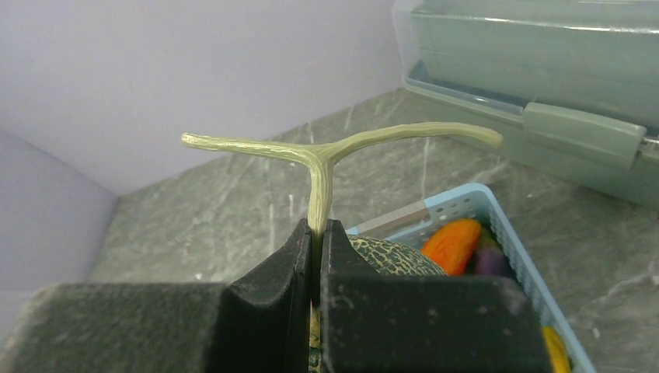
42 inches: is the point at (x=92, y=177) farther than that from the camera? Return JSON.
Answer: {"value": false}
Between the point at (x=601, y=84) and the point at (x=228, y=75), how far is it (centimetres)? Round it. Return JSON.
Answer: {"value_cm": 52}
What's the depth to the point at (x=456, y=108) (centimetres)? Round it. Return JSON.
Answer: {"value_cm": 40}
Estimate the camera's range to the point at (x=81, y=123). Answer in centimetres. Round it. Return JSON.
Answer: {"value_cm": 66}
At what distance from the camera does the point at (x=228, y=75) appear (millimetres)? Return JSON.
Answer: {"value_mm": 580}
